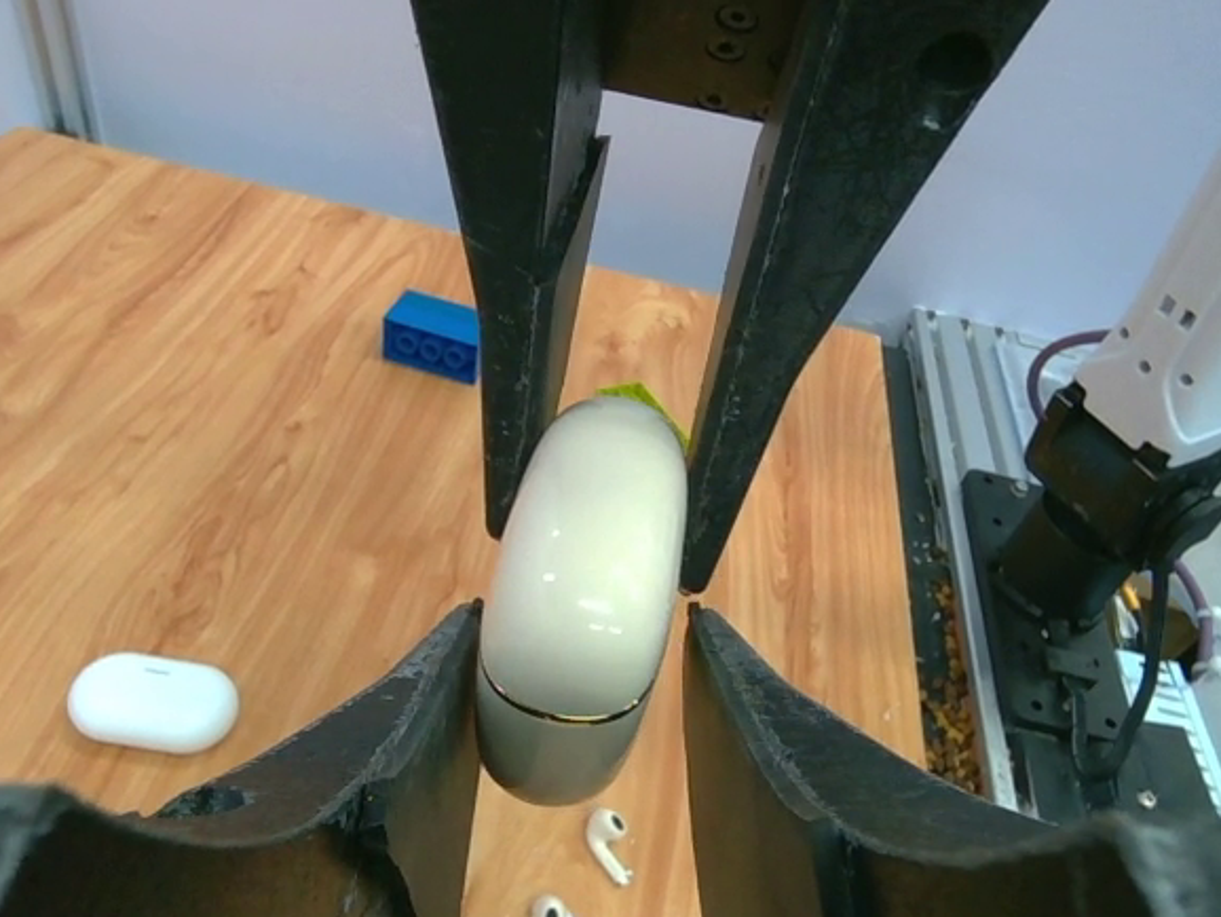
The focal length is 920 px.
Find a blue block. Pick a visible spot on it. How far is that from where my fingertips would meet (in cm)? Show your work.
Where the fingertips would meet: at (586, 622), depth ≈ 14.9 cm
Blue block: at (431, 326), depth ≈ 57.3 cm
Ahead = object depth - fingertip depth = 57.3 - 14.9 = 42.4 cm
Right of the fingertips ≈ -10.1 cm
Down from the fingertips ≈ -13.6 cm
Distance = √(ahead² + right² + down²) = √(42.4² + (-10.1)² + (-13.6)²) = 45.7 cm
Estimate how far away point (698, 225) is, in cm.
73.5
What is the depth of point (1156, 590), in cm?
44.8
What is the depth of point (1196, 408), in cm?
39.4
